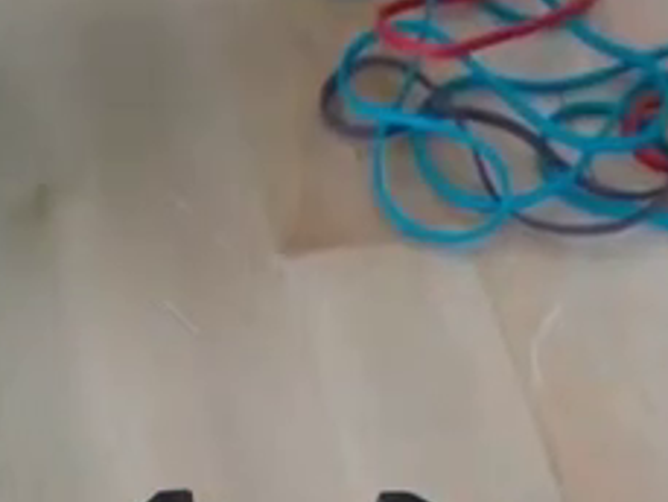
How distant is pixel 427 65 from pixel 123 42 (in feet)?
0.26

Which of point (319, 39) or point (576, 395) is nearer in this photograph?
point (576, 395)

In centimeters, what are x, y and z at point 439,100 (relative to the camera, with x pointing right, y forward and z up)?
(2.5, 24.7, 3.7)

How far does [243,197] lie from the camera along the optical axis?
233mm

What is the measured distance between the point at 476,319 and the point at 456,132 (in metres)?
0.05

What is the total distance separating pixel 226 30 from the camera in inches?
10.16

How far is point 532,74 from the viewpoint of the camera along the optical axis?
10.01 inches

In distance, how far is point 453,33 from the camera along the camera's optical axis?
0.26 m

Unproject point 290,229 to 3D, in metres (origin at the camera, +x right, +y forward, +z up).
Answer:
(-0.011, 0.229, 0.005)

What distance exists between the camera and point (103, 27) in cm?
25.7

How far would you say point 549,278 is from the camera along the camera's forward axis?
0.741 feet

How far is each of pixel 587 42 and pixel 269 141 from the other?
0.09 metres

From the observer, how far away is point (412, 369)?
8.38 inches

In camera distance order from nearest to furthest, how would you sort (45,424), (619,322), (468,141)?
(45,424)
(619,322)
(468,141)

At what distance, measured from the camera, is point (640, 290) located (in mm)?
225

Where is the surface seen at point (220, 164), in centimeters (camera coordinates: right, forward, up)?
(-2.9, 23.7, 2.1)

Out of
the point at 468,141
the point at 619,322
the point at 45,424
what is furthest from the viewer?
the point at 468,141

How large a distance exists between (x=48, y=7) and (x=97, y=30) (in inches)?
0.66

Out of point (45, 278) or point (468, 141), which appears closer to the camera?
point (45, 278)

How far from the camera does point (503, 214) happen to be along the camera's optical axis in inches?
9.01

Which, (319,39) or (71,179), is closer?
(71,179)

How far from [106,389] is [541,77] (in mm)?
134

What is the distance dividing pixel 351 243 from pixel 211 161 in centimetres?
4.1
